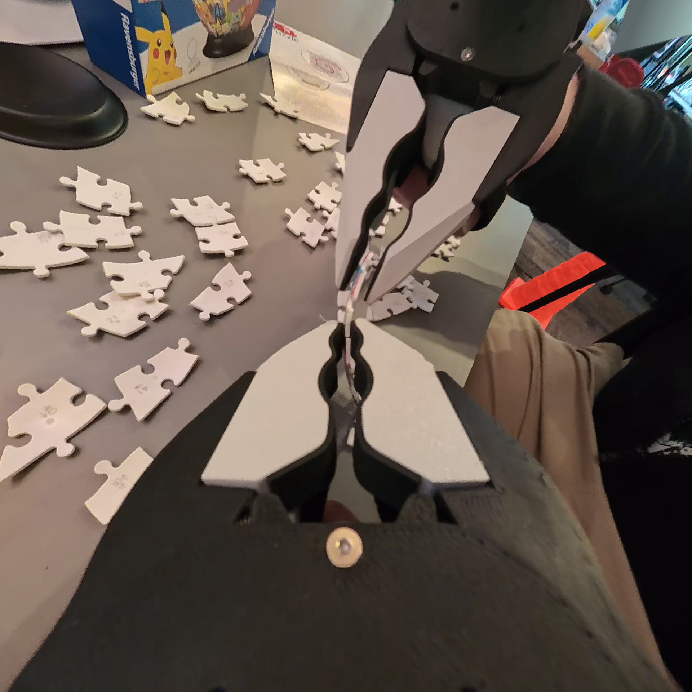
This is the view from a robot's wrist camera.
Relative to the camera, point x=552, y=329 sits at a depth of 61.9 inches.
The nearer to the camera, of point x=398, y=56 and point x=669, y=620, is point x=398, y=56.
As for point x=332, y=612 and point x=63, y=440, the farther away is point x=63, y=440.
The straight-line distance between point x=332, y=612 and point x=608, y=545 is 11.6 inches.
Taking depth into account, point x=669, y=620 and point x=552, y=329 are 65.9 inches apart.
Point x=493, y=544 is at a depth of 2.0 inches.
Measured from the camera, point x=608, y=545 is 8.7 inches away.
